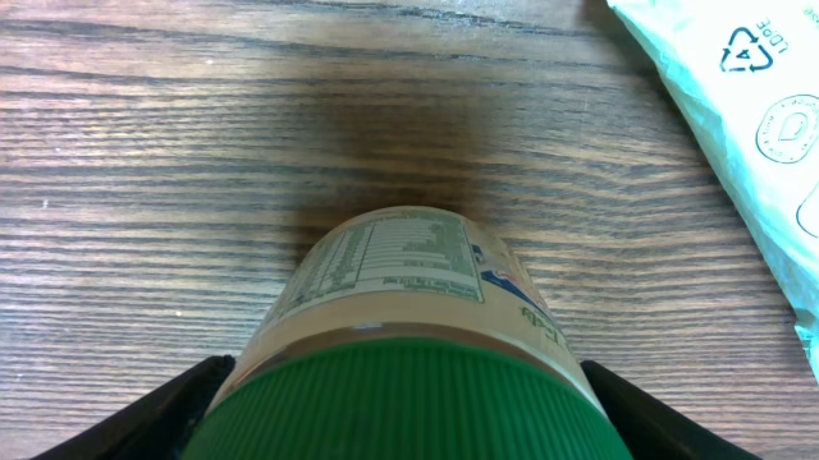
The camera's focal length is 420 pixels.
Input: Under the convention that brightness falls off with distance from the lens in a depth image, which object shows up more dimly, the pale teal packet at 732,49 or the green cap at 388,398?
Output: the pale teal packet
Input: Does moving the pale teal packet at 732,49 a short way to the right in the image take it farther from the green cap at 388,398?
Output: yes
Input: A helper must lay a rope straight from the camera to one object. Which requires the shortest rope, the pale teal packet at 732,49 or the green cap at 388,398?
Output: the green cap
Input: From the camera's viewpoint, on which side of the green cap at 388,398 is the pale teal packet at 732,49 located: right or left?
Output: right
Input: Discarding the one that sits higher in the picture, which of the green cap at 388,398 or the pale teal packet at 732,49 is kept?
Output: the green cap
